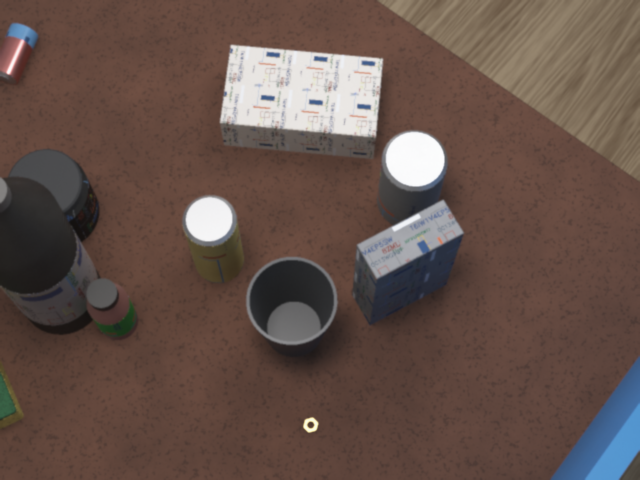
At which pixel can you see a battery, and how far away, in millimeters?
[16, 52], 1372 millimeters

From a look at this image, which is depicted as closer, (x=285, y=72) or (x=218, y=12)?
(x=285, y=72)

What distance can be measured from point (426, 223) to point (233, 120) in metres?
0.270

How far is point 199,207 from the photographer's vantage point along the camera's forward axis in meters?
1.204

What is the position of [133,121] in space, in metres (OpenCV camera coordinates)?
(-0.209, -0.133, 1.379)

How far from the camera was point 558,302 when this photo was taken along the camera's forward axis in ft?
4.306

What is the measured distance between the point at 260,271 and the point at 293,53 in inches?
10.57

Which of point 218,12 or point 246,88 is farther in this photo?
point 218,12

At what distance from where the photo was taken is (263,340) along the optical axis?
4.262 ft

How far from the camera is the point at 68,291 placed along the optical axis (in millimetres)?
1191

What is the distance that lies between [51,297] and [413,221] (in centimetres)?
35.3

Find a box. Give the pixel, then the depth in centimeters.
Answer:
[405,262], 114.7 centimeters

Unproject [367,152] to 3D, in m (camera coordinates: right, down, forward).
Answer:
(0.052, -0.096, 1.348)

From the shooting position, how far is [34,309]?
3.956 ft

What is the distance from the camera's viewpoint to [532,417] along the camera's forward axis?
1273 millimetres

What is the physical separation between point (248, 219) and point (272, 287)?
11.5cm

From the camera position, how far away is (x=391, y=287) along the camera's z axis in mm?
1201

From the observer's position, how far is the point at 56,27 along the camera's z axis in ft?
4.649

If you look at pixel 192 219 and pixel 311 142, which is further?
pixel 311 142
